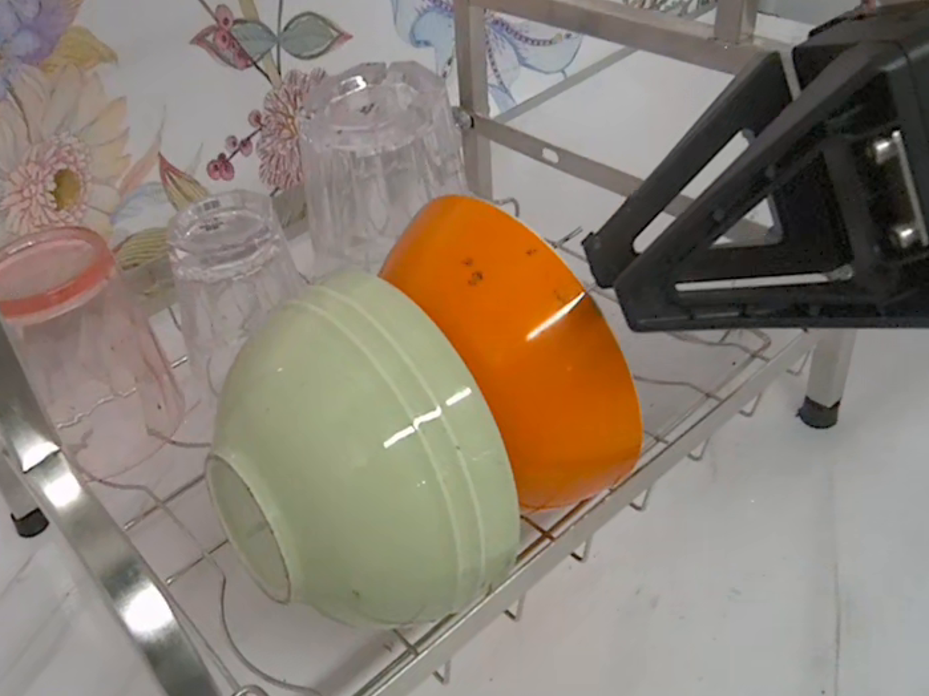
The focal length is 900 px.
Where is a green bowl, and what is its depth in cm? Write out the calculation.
Position in the image: (364, 492)
Endpoints: (271, 317), (439, 617)
Span in pixels = √((439 - 271)² + (617 - 317)²) = 344 px
Actual span ≈ 10.0 cm
Depth = focal length × actual span / span in pixels = 900 × 10.0 / 344 = 26.2 cm
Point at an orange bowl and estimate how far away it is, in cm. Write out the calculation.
Position in the image: (471, 259)
Endpoints: (434, 200), (608, 485)
Span in pixels = √((608 - 434)² + (485 - 200)²) = 334 px
Actual span ≈ 10.6 cm
Depth = focal length × actual span / span in pixels = 900 × 10.6 / 334 = 28.6 cm
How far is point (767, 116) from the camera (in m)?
0.276
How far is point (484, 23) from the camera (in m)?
0.478
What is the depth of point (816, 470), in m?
0.403
